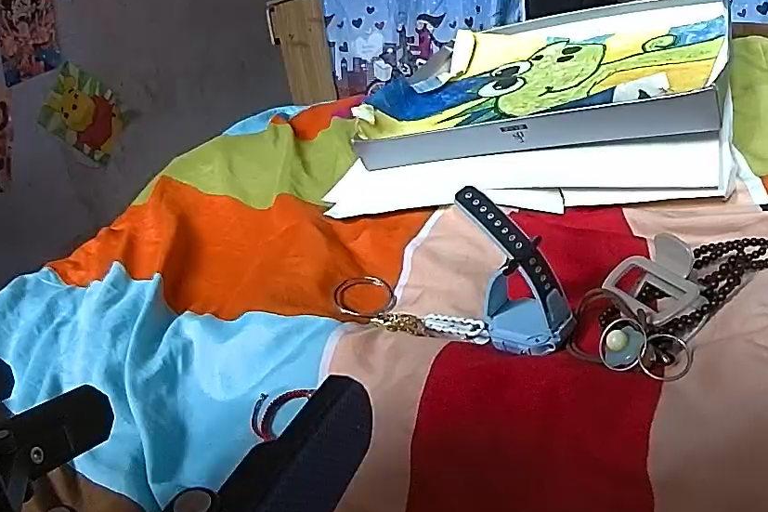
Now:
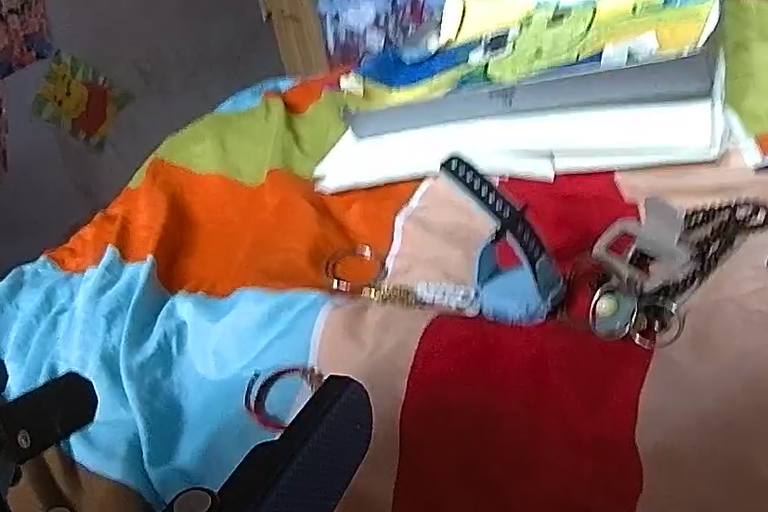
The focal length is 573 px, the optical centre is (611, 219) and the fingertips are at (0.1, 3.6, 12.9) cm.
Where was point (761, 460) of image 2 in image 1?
out of view
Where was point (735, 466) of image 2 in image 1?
[744, 496]
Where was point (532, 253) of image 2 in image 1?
[543, 286]
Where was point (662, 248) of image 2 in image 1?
[671, 283]
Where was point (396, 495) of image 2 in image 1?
out of view
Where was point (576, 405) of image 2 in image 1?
[586, 435]
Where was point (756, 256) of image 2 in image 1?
[763, 292]
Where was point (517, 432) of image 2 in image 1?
[529, 461]
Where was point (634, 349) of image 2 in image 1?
[644, 381]
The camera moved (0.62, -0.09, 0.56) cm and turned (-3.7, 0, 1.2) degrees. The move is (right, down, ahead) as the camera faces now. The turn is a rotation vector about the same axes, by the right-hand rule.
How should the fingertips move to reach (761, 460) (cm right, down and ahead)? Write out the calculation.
Match in image 1: out of view, so can't triangulate
Depth by eye ≈ 18.7 cm
Right of the camera ≈ 5.3 cm
Down from the camera ≈ 8.6 cm
From the fingertips = (right, down, depth) - fingertips = (5.3, 8.6, 18.7) - (0.1, 3.6, 12.9) = (5.2, 5.0, 5.8) cm
Between the fingers? no
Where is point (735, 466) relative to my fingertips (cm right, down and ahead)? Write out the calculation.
Match in image 1: (744, 496)
Lens distortion: too large to triangulate
Depth by eye ≈ 18.8 cm
Right of the camera ≈ 4.4 cm
Down from the camera ≈ 8.8 cm
From the fingertips = (right, down, depth) - fingertips = (4.4, 8.8, 18.8) - (0.1, 3.6, 12.9) = (4.3, 5.2, 5.9) cm
Between the fingers? no
